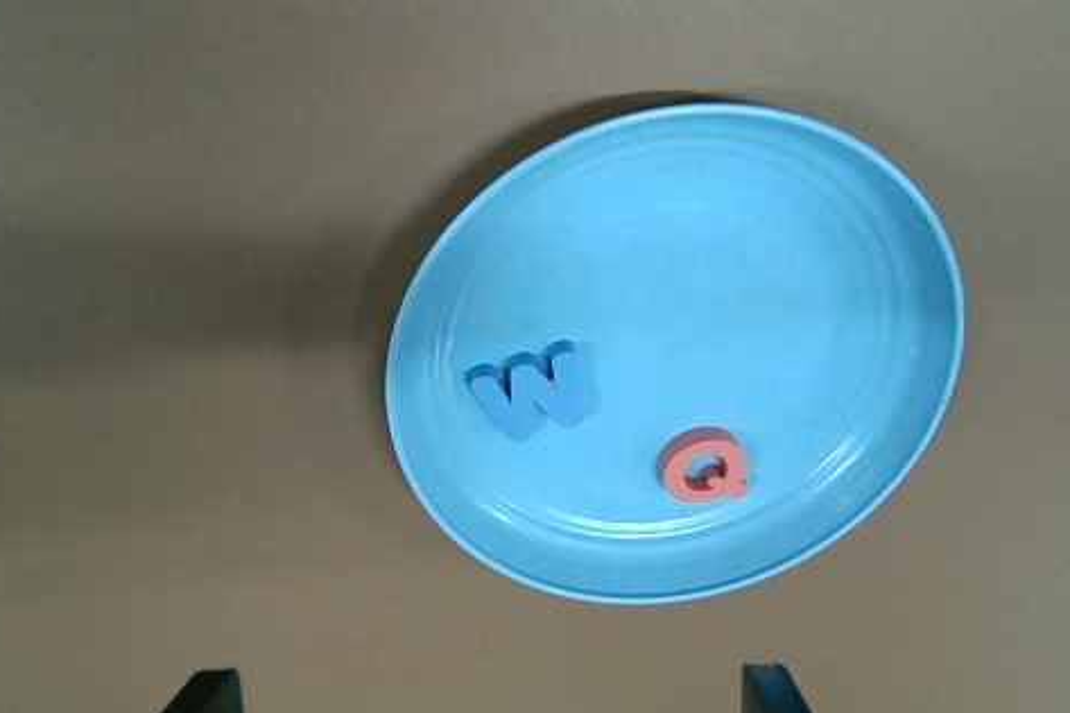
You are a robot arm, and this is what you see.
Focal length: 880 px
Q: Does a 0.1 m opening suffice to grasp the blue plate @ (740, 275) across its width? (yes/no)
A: no
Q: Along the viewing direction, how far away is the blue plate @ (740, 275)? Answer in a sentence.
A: The camera is separated from the blue plate @ (740, 275) by 0.300 m.
